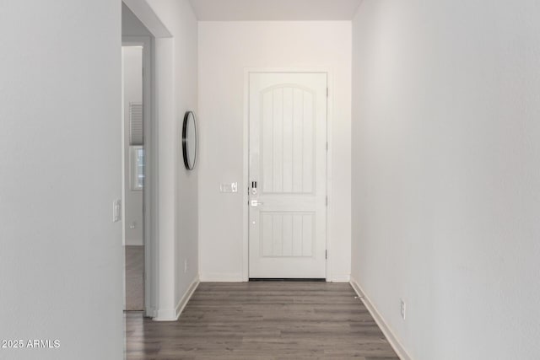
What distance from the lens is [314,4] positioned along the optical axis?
4066mm

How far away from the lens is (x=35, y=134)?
1.38 metres

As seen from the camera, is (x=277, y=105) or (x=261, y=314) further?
(x=277, y=105)

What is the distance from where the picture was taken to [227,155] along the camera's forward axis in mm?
4637

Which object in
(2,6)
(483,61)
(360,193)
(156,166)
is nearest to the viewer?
(2,6)

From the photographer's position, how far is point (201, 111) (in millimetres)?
4629

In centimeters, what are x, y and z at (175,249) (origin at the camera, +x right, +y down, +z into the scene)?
(-79, 59, 353)

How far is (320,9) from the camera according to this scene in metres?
4.21

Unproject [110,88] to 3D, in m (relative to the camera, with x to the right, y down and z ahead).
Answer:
(-0.78, -0.45, 2.05)

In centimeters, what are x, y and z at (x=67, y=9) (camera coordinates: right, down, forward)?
(-77, -65, 161)

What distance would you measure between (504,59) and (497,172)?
0.42m

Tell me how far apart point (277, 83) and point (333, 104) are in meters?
0.67

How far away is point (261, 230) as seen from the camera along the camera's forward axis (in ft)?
15.3

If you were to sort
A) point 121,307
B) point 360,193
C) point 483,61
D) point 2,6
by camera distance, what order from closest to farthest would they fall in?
1. point 2,6
2. point 483,61
3. point 121,307
4. point 360,193

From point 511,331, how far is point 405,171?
136 centimetres

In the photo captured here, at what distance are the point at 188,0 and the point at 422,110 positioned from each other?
2.64 metres

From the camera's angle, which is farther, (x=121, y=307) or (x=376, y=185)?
(x=376, y=185)

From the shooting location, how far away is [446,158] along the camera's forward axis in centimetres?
205

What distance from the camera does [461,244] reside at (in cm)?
190

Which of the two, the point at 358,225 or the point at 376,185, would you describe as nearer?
the point at 376,185

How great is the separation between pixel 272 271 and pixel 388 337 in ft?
6.03

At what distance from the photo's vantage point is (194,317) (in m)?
3.53

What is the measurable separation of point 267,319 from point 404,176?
1.65 m
